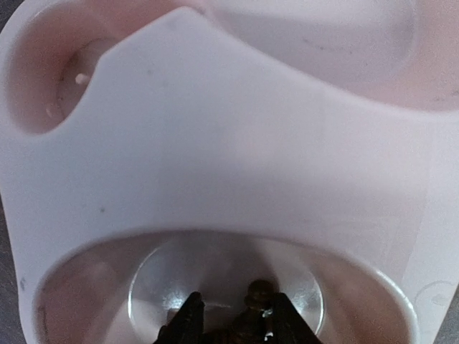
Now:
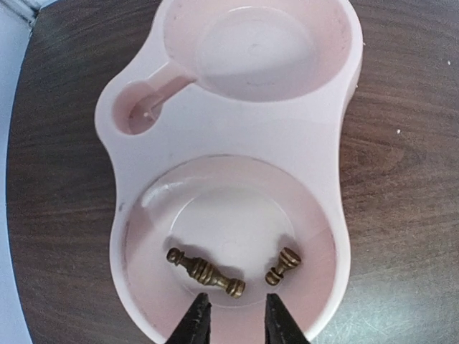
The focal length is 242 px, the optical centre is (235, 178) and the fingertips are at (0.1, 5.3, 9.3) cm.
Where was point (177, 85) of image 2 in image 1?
[154, 12]
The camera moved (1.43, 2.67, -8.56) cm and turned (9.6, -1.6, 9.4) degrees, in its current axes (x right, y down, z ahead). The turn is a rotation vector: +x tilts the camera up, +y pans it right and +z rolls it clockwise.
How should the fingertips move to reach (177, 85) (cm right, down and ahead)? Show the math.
Match in image 1: (154, 12)
Lens distortion: too large to triangulate
Depth ≈ 14.0 cm
Right of the camera ≈ -3.6 cm
Down from the camera ≈ -5.8 cm
Offset = (right, down, depth) - fingertips = (-3.6, -5.8, 14.0) - (0.1, 5.3, 9.3) = (-3.7, -11.1, 4.7) cm
Would the fingertips close on that exact spot? no
